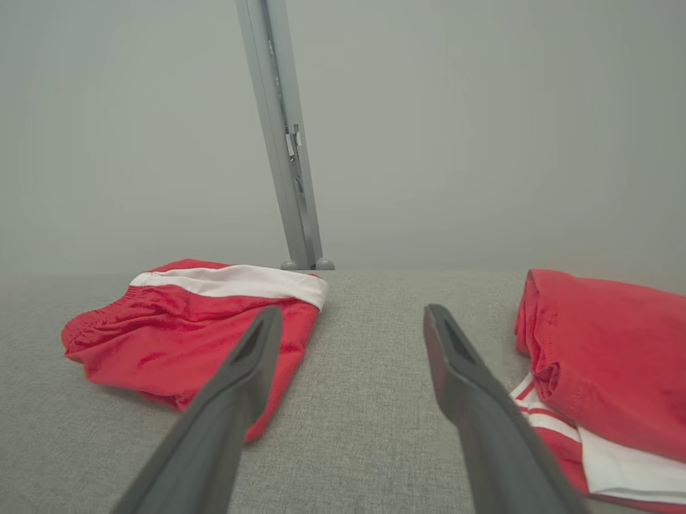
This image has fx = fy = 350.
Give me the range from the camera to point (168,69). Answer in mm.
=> 638 millimetres
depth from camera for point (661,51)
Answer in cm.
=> 48 centimetres
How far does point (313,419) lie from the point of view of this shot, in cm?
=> 22 centimetres
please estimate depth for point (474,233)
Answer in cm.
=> 64 centimetres
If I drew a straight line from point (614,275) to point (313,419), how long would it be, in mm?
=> 639 millimetres
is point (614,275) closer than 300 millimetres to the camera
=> no
